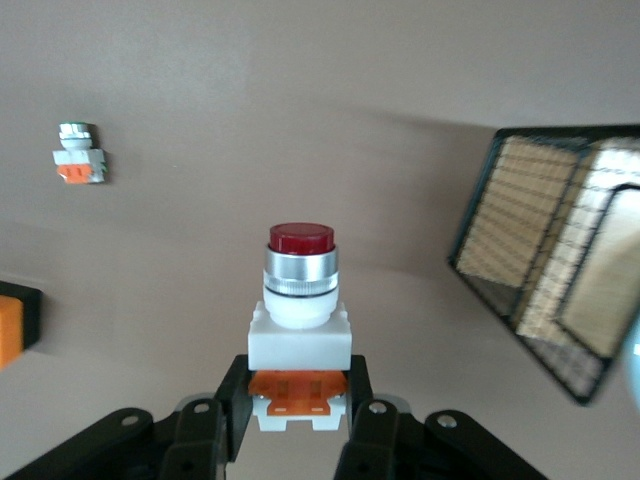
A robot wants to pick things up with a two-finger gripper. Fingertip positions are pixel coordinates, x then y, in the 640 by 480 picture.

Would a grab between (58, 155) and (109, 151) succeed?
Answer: Yes

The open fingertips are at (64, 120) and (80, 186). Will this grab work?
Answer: Yes

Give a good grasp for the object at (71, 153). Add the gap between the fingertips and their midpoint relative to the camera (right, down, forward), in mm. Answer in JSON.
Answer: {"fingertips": [[83, 113], [89, 190]], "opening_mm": 82, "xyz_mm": [-258, -100, 420]}

